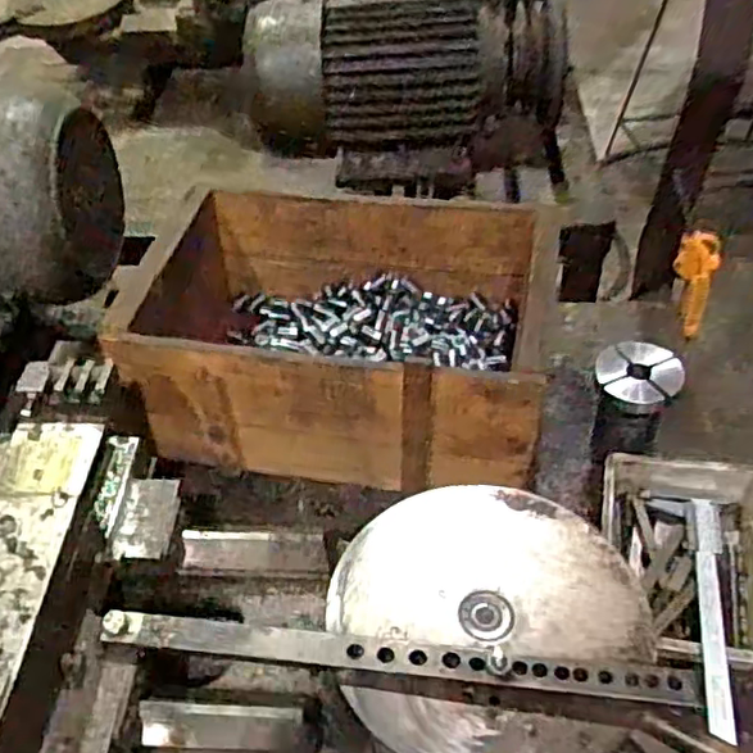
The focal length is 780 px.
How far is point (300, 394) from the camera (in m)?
0.654
